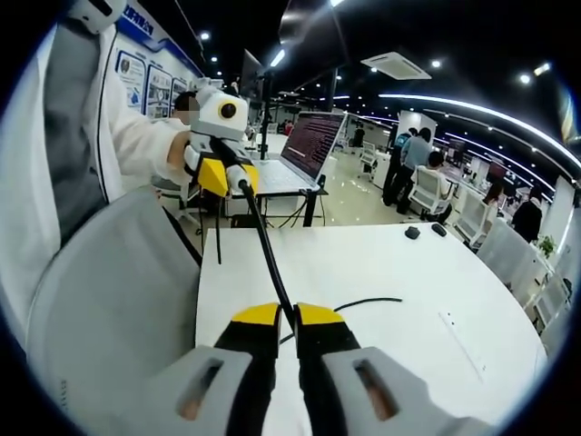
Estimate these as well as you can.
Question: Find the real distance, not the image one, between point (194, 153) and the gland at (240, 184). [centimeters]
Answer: 7.7 cm

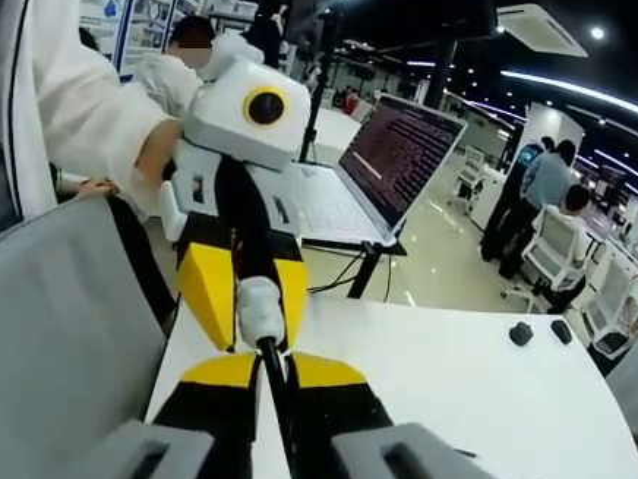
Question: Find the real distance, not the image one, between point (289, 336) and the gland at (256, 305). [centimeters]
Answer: 2.2 cm

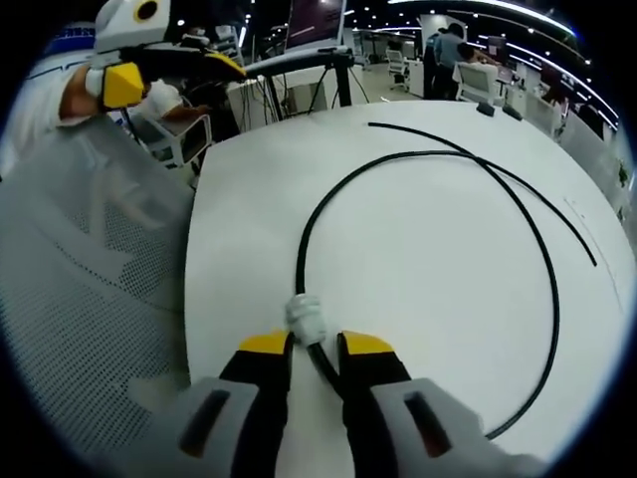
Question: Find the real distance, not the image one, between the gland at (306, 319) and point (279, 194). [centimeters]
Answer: 14.9 cm

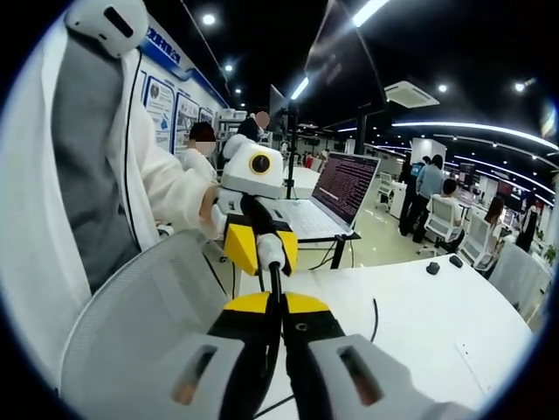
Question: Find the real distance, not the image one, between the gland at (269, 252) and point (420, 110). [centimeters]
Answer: 510.6 cm

